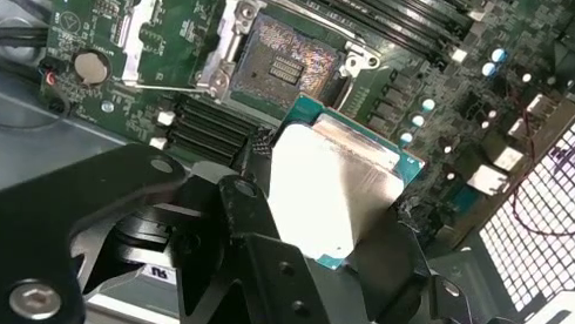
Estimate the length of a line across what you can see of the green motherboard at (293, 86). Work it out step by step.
Real size: about 32.3 cm
Edge pixels: (60, 86), (560, 86)
Apparent size = 560 - 60 = 500 px
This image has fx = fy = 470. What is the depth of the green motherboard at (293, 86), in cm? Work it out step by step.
Depth = focal length * real size / apparent size = 470 * 32.3 / 500 = 30.4 cm
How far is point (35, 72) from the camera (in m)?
0.32
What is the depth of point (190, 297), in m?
0.11
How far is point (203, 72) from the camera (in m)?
0.29
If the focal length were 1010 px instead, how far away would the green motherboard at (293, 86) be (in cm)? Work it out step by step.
Depth = focal length * real size / apparent size = 1010 * 32.3 / 500 = 65.2 cm
